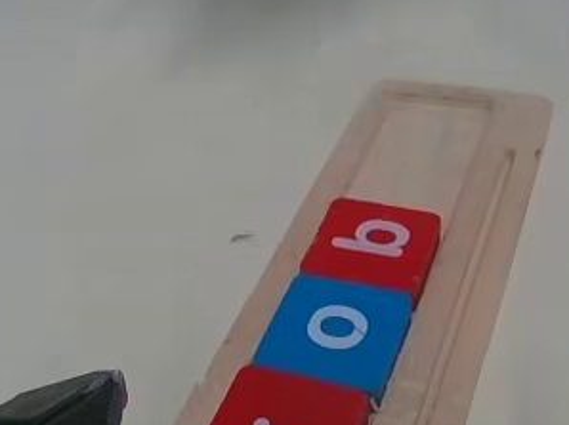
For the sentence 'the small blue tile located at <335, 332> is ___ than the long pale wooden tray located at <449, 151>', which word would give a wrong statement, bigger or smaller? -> bigger
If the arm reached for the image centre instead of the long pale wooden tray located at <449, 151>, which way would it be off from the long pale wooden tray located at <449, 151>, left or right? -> left
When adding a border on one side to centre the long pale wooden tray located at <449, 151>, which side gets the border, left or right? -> right
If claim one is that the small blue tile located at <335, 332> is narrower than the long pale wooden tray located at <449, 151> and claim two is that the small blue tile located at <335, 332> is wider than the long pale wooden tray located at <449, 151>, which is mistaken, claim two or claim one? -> claim two
